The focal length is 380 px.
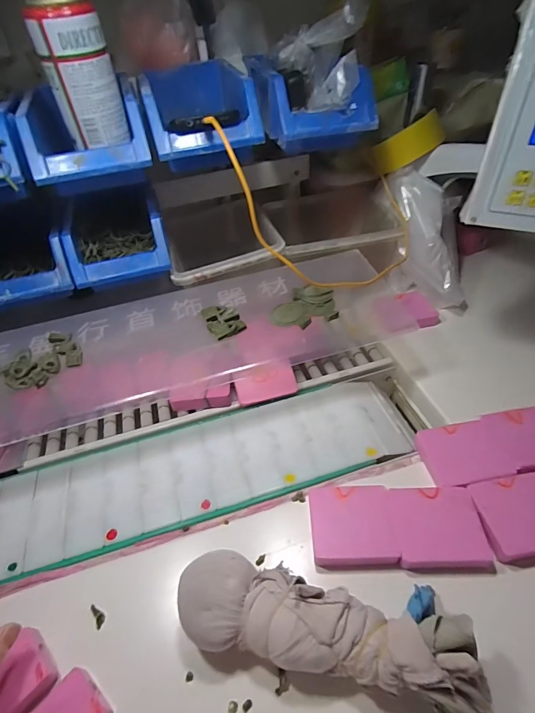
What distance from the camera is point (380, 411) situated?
1.540 ft

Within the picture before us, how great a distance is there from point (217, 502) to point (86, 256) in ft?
1.17

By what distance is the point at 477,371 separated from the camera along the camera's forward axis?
55.3 centimetres

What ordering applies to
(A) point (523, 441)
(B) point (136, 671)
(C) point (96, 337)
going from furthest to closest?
(C) point (96, 337) → (A) point (523, 441) → (B) point (136, 671)

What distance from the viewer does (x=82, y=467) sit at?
446mm

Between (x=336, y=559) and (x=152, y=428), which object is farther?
(x=152, y=428)

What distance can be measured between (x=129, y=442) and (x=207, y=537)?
0.16 m

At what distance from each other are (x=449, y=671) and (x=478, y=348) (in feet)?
1.40

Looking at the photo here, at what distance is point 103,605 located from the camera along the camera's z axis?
34.5 centimetres

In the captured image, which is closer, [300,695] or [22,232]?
[300,695]

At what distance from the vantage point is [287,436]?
0.45m

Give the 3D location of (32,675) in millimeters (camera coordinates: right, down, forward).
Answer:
(-181, 246, 294)

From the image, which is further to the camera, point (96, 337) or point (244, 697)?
point (96, 337)

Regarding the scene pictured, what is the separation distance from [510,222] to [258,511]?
386 millimetres

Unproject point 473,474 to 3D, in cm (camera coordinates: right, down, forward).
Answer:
(21.0, 12.1, 38.9)

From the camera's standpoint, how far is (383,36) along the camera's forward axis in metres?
0.75

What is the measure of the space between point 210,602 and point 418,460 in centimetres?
26.3

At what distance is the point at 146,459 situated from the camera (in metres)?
0.45

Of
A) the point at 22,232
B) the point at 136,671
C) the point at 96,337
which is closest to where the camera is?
the point at 136,671

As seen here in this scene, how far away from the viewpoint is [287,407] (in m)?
0.48

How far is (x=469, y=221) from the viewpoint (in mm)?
390

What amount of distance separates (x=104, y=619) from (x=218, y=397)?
25.0 cm

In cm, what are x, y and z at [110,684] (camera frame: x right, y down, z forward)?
(-12.6, 26.3, 30.5)
